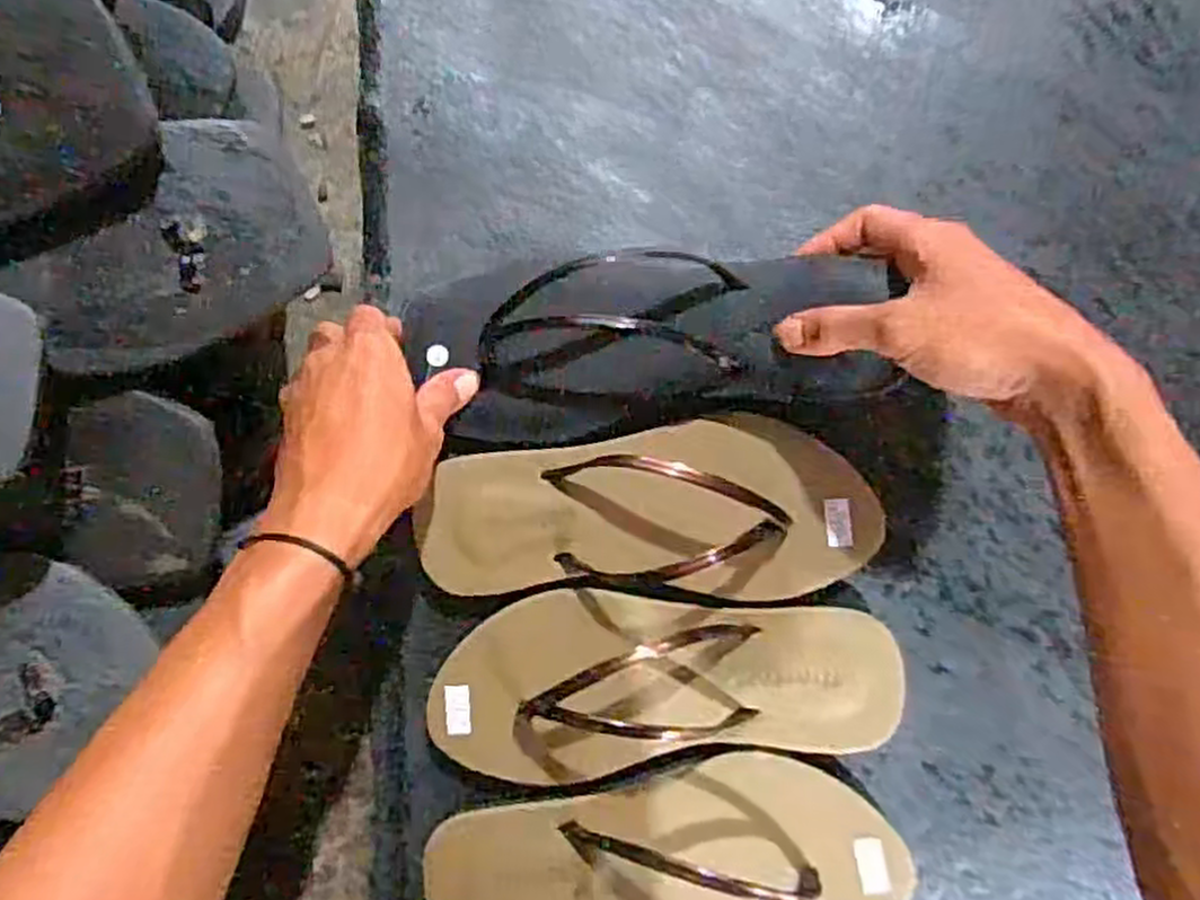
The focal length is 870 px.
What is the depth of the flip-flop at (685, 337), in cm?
44.9
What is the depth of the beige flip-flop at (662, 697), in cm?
44.3
